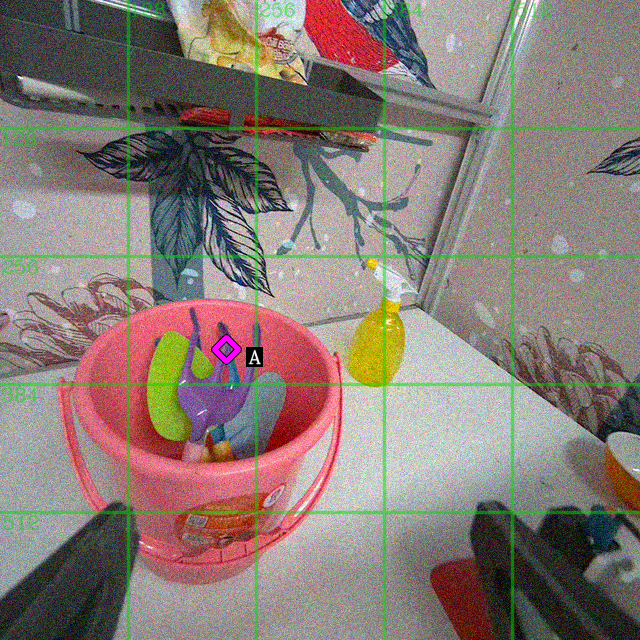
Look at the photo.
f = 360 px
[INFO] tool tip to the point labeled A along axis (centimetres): 23.2
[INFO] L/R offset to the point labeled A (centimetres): left by 7.7
